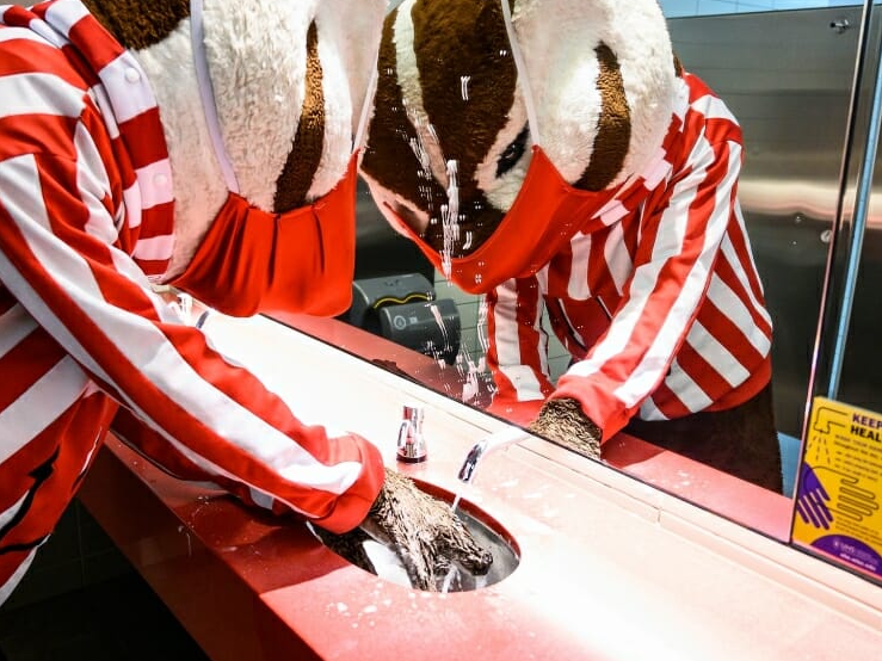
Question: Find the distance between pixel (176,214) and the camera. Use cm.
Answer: 107.9 centimetres

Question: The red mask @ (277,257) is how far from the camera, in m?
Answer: 1.164 metres

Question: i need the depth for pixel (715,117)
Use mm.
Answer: 1397 millimetres

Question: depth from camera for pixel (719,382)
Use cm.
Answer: 148.7 centimetres

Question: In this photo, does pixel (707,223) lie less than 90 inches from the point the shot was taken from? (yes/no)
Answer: Yes

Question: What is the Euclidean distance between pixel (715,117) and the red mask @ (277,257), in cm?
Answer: 66.2 centimetres

